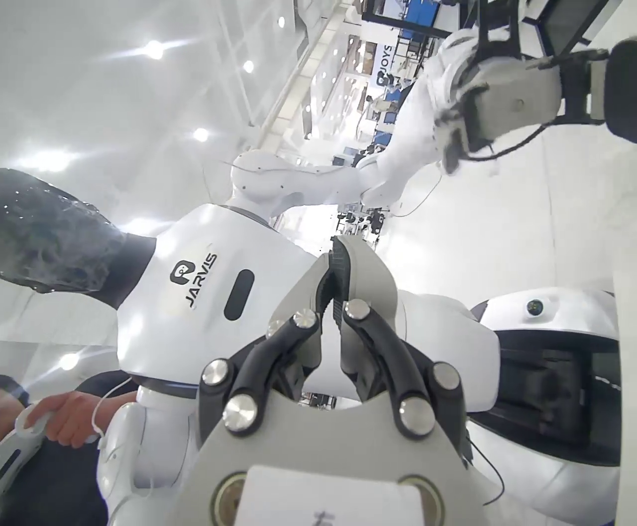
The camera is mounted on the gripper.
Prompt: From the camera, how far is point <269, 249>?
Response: 0.39 meters

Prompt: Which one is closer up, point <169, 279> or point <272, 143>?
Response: point <169, 279>

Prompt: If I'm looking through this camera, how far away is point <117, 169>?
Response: 2.77 meters

